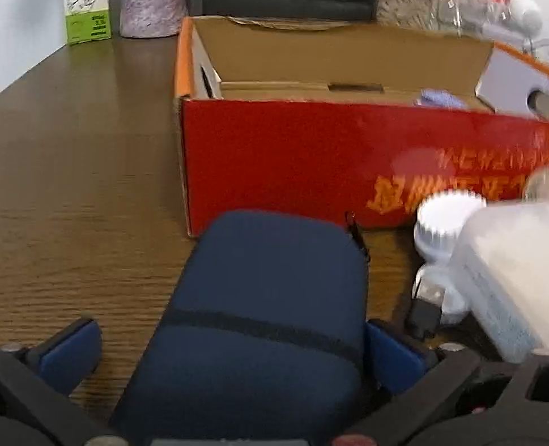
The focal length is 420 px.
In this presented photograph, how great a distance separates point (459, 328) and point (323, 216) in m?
0.086

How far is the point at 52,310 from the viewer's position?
0.542 feet

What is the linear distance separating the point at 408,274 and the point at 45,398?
17.2cm

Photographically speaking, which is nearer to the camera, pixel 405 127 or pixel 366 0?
pixel 405 127

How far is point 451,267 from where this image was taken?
0.166 m

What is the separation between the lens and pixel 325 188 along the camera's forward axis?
0.198m

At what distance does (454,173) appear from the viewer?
0.203 meters

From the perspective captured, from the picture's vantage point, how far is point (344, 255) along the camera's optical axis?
0.153 metres

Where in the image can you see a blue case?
(264, 304)

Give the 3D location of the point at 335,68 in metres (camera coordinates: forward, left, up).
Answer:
(0.396, -0.062, 0.152)

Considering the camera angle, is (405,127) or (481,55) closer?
(405,127)

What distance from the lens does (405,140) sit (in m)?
0.187

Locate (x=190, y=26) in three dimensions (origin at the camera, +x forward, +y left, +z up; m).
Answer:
(0.320, 0.067, 0.163)

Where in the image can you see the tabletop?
(8,191)

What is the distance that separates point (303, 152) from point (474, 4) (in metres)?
0.679

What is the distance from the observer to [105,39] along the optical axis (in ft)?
1.971

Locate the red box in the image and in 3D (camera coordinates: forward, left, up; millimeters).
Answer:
(348,168), at (193, -34, 25)

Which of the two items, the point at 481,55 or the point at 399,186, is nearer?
the point at 399,186

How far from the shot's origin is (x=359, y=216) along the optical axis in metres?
0.213

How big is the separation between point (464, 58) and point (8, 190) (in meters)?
0.447
